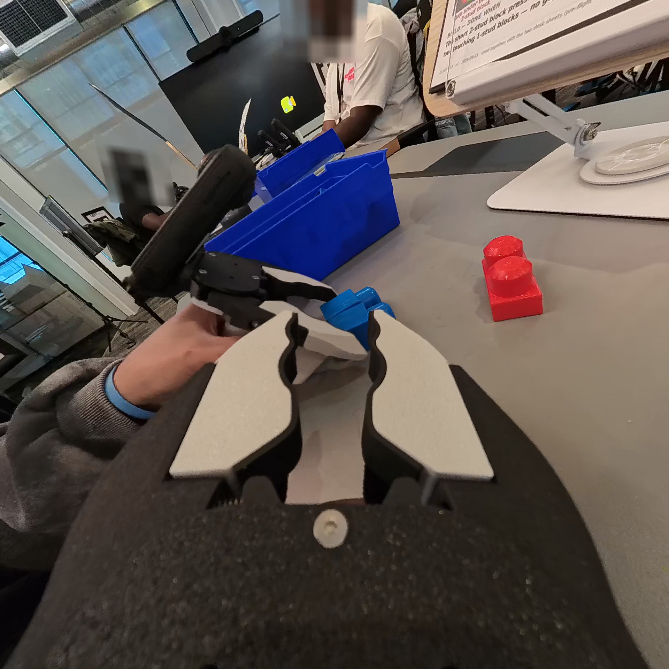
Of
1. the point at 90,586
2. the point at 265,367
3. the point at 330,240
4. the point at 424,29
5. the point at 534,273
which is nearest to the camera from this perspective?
the point at 90,586

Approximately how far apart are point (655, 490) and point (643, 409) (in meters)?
0.040

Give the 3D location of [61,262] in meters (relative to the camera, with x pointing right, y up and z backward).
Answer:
(-3.853, 1.014, -3.957)

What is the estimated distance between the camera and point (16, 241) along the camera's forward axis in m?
3.618

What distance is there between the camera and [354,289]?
354mm

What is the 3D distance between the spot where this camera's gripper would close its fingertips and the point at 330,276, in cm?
28.1

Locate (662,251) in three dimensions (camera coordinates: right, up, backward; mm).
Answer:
(227, 57, -195)

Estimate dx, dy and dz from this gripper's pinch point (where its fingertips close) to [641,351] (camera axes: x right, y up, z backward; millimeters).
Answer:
(172, -19, -13)

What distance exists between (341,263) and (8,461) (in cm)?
38.3

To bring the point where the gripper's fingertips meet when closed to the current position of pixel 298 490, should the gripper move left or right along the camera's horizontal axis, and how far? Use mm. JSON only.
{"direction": "left", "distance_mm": 24}

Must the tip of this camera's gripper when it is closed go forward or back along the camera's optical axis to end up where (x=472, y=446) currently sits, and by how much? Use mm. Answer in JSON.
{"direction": "back", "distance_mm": 76}

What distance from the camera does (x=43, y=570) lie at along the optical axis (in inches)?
9.23

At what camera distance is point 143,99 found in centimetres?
387.0

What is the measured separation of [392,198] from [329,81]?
1227 mm

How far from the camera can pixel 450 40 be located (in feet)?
0.897

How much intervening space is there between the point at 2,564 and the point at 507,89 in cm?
54.6

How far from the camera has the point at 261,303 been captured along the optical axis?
0.210 meters

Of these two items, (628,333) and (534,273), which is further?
(534,273)

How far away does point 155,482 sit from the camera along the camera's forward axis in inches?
2.35

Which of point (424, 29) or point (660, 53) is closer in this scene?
point (660, 53)

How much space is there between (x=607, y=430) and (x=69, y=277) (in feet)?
18.341

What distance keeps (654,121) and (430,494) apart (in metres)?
0.501

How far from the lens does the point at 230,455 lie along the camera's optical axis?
0.213 ft

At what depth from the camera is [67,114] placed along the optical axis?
365.9 centimetres

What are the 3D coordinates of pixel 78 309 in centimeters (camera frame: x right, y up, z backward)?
(-355.5, 35.1, -389.9)

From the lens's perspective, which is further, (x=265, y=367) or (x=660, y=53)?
(x=660, y=53)

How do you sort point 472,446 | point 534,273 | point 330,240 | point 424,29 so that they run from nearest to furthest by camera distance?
point 472,446, point 534,273, point 330,240, point 424,29
